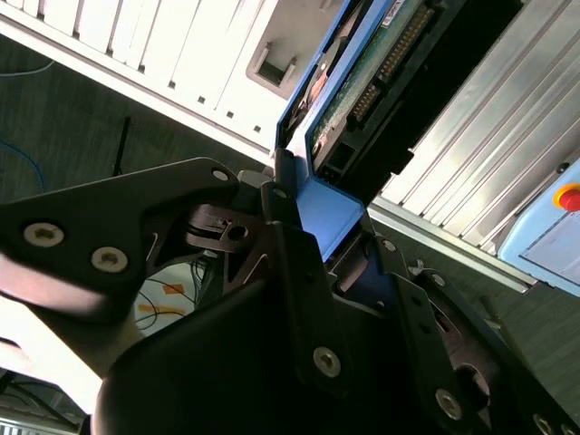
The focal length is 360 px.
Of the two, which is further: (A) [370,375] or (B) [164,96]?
(B) [164,96]

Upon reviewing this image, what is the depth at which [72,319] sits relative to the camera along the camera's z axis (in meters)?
0.067

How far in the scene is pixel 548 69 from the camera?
0.433 metres

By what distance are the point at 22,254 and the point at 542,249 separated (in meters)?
0.632

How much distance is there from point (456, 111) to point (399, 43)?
40.2cm

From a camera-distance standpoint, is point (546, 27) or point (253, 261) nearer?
point (253, 261)

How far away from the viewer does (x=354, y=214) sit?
13.4 cm

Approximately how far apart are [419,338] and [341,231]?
6.0 centimetres

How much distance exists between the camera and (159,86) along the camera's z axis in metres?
0.450

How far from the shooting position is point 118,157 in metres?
1.290

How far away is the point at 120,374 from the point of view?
0.056m

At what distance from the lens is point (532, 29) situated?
0.410 m

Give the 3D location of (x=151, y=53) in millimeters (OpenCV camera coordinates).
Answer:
(-166, -195, 430)

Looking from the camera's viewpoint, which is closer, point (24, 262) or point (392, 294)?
point (24, 262)

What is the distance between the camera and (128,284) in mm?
68

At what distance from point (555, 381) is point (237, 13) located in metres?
2.613

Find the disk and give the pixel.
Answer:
(381, 62)

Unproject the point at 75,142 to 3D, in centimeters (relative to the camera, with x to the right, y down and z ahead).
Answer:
(-80.7, -27.5, 134.3)
